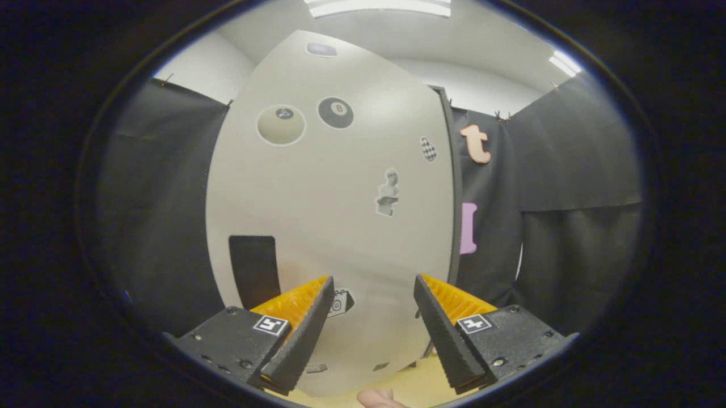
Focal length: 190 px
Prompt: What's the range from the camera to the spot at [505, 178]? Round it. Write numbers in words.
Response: ninety-one centimetres

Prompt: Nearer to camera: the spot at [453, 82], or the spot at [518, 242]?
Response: the spot at [518, 242]

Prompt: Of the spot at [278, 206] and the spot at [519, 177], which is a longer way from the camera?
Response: the spot at [519, 177]

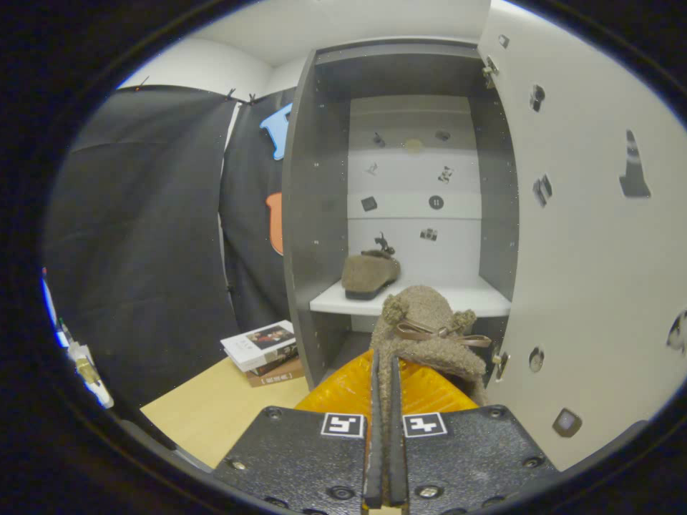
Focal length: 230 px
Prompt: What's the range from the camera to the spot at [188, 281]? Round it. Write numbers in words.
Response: eighty-eight centimetres

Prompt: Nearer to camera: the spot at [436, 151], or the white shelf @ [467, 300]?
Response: the white shelf @ [467, 300]

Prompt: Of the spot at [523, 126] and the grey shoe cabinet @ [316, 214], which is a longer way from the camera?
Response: the grey shoe cabinet @ [316, 214]

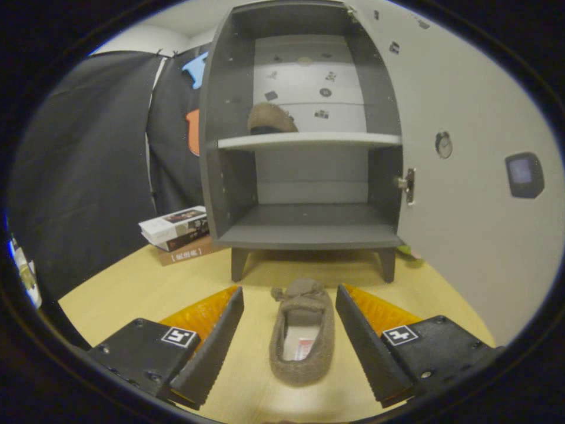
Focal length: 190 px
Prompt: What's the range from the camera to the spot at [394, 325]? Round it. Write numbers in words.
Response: seven centimetres

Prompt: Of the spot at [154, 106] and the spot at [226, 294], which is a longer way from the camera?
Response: the spot at [154, 106]

